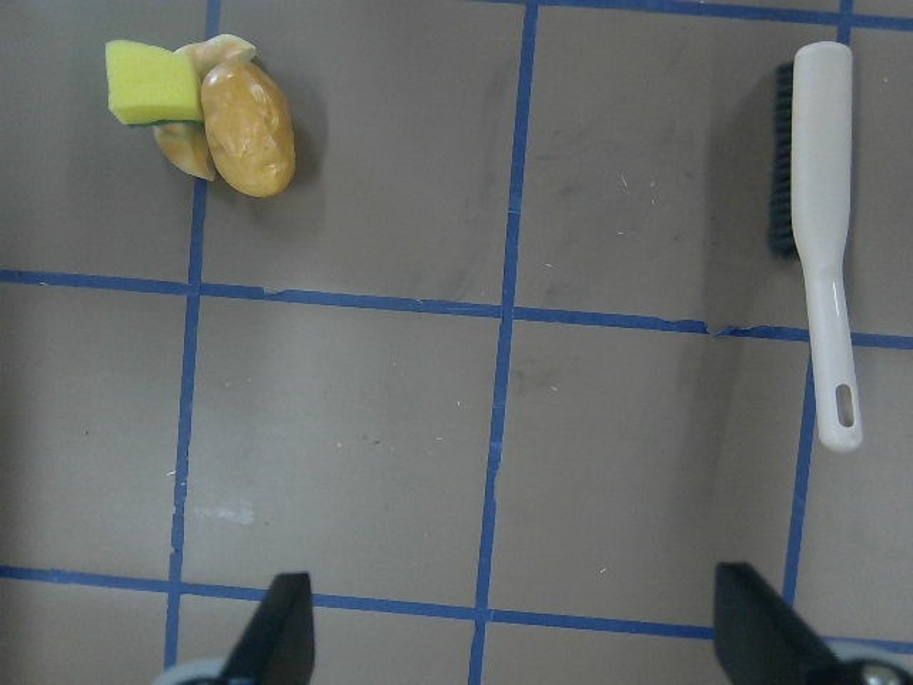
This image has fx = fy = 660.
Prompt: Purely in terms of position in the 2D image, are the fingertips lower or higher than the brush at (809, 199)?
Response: The fingertips are lower in the 2D image.

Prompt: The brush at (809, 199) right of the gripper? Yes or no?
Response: yes

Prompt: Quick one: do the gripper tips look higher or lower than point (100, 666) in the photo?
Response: In the photo, the gripper tips appear higher than point (100, 666).

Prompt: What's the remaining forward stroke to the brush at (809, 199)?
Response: 30.4 centimetres from the fingertips.

